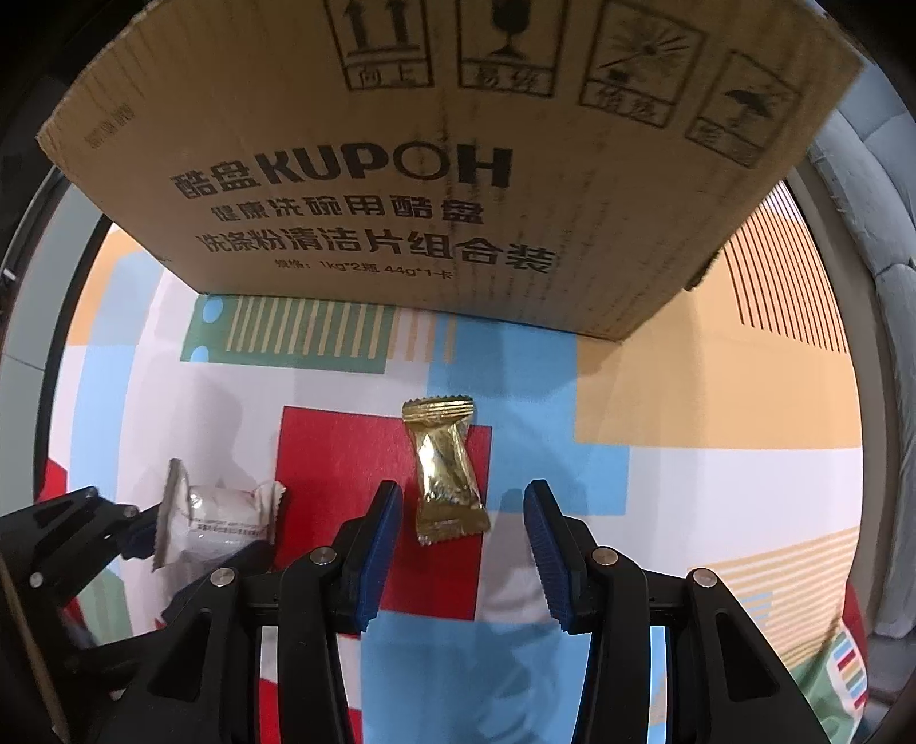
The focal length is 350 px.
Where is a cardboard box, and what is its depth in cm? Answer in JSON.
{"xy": [548, 163], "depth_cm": 6.1}
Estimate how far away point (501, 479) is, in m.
0.140
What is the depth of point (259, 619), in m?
0.063
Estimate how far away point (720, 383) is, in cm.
14.5
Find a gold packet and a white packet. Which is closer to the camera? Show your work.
Gold packet: at (450, 510), depth ≈ 13.0 cm
White packet: at (205, 523), depth ≈ 10.1 cm
Depths: 10.1 < 13.0
Answer: white packet
